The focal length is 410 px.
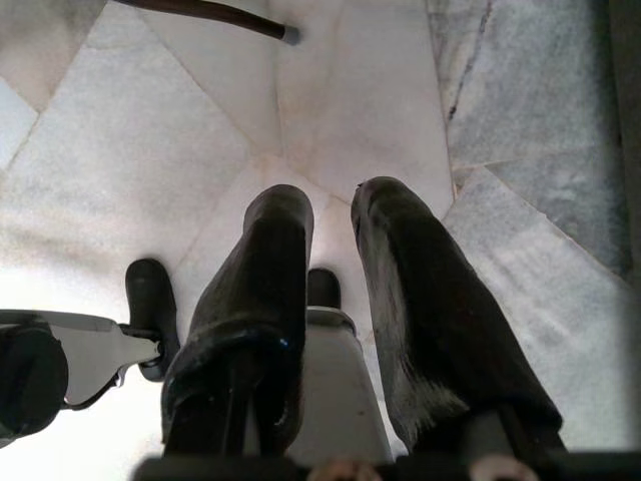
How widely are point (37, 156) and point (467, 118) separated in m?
0.711

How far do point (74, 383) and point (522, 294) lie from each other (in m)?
0.631

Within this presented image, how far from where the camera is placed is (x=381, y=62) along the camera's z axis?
2.129ft

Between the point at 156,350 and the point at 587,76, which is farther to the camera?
the point at 587,76

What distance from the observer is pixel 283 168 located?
65.6 cm

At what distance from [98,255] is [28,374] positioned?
380 millimetres

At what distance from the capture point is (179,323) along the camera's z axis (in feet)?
2.184

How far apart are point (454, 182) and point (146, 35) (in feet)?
1.827

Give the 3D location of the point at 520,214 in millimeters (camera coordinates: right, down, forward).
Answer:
(328, -37, 652)

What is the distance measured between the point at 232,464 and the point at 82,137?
0.739m

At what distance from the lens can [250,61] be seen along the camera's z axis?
0.651m

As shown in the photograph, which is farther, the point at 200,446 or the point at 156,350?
the point at 156,350

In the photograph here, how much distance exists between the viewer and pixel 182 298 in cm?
66.3

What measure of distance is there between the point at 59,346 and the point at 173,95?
44.4 centimetres

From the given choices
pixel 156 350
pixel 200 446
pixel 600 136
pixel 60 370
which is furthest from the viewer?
pixel 600 136

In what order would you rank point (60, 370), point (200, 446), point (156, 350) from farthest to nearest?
point (156, 350) → point (60, 370) → point (200, 446)

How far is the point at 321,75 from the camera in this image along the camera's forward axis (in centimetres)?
65.0

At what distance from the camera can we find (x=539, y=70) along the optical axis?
2.127 feet

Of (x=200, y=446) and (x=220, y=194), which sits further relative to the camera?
(x=220, y=194)

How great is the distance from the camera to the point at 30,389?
31.9cm

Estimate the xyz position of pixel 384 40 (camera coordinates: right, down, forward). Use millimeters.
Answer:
(105, -319, 648)

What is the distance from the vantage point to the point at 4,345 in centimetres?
30.5

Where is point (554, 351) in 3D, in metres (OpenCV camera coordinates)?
(0.386, 0.187, 0.655)
